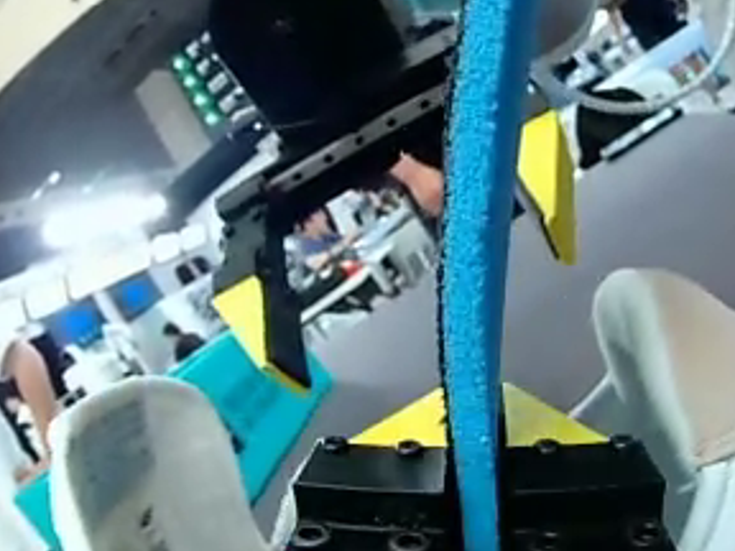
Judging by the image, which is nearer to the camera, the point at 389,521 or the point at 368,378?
the point at 389,521

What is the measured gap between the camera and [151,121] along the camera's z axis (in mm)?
6333

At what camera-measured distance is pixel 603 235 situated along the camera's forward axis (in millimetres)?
525

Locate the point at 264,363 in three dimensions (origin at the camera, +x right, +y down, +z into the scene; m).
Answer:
(-0.030, 0.026, 0.154)

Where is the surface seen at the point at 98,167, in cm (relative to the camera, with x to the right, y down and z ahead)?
(-353.6, -121.2, 629.0)

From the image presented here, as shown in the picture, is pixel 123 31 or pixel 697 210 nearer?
pixel 697 210

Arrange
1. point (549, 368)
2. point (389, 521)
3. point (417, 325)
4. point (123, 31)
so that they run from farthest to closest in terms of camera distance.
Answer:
point (123, 31) → point (417, 325) → point (549, 368) → point (389, 521)

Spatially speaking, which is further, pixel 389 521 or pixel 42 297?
pixel 42 297

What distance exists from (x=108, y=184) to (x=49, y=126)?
111.9 cm

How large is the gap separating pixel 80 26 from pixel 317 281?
16.560 ft

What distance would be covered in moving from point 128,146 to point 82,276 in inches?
67.76

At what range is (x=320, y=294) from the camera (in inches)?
86.16

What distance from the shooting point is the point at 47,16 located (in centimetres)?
482.1

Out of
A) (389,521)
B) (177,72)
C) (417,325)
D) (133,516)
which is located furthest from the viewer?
(177,72)

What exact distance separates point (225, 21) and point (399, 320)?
26.56 inches

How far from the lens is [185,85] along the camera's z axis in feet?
20.706

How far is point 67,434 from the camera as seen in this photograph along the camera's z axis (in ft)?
0.345

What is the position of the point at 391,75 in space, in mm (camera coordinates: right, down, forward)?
(8, -78, 202)

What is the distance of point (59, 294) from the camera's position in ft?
18.963

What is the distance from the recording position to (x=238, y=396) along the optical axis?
0.583m

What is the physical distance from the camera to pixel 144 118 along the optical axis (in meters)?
6.258

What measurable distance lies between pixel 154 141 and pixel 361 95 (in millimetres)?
6931
